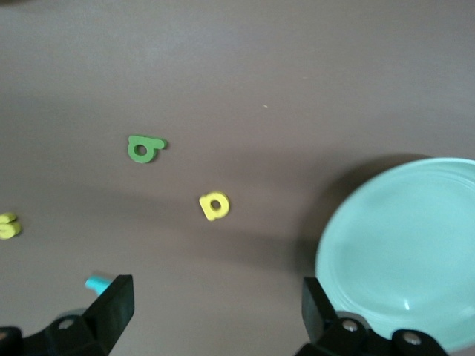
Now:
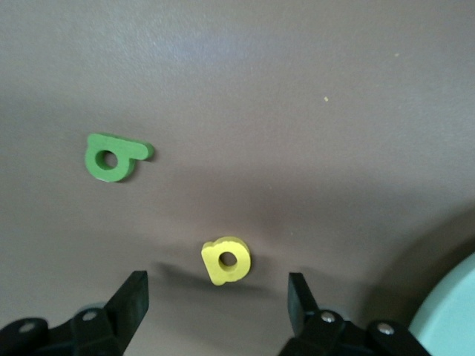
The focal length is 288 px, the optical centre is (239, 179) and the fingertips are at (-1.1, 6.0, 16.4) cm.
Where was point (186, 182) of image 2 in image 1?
[188, 160]
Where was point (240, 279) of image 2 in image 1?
[224, 216]
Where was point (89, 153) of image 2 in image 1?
[130, 147]
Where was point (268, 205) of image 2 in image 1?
[239, 170]
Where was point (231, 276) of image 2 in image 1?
[218, 214]
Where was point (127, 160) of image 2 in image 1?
[152, 149]
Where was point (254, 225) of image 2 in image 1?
[230, 183]
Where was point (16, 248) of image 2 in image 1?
[89, 205]
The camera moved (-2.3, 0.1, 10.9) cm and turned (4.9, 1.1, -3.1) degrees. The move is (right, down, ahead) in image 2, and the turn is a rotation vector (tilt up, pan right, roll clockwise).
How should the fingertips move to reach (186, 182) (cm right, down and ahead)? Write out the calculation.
Match in image 1: (188, 160)
Lens distortion: small
Corrected for the turn = (188, 160) rotated by (-4.9, -1.1, 3.1) degrees = (183, 182)
Parallax in x = 183 - 186 = -3 px, too small to triangulate
Depth ≈ 15.9 cm
Right of the camera = (x - centre x) * depth / focal length = (186 - 239) * 15.9 / 288 = -2.9 cm
Down from the camera = (y - centre y) * depth / focal length = (182 - 179) * 15.9 / 288 = 0.2 cm
From the fingertips = (right, down, depth) - fingertips = (-2.9, 0.2, 15.9) - (-1.1, 6.0, 16.4) = (-1.8, -5.8, -0.5) cm
Would closing now pinch that exact spot? no
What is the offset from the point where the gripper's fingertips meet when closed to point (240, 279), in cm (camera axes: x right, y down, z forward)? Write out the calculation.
Match in image 1: (224, 216)
Lens distortion: small
Corrected for the turn = (224, 216) rotated by (-4.9, -1.1, 3.1) degrees = (216, 240)
Parallax in y = 240 - 279 = -39 px
Pixels from centre = 240 - 179 = 61 px
Depth = (focal length * move down - pixels from centre * move ahead) / parallax = (288 * 0.1 - 61 * 10.9) / (-39) = (28.8 - 664.9) / (-39) = -636.1 / (-39) = 16.3 cm
Right of the camera = (x - centre x) * depth / focal length = (240 - 239) * 16.3 / 288 = 0.1 cm
Down from the camera = (y - centre y) * depth / focal length = (279 - 179) * 16.3 / 288 = 5.7 cm
From the fingertips = (right, down, depth) - fingertips = (0.1, 5.7, 16.3) - (-1.1, 6.0, 16.4) = (1.2, -0.3, -0.1) cm
Would closing now pinch that exact spot? yes
